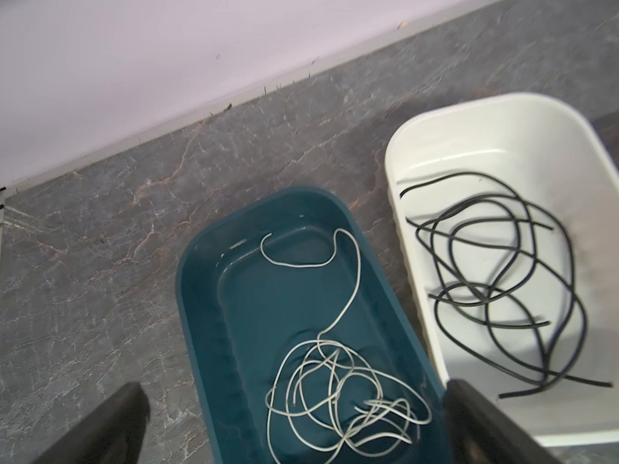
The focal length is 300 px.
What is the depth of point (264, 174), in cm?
36.0
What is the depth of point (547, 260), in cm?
27.1
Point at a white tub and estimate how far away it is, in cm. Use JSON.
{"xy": [521, 136], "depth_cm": 28.5}
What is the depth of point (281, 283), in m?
0.308
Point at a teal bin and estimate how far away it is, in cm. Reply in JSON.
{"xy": [254, 307], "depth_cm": 30.6}
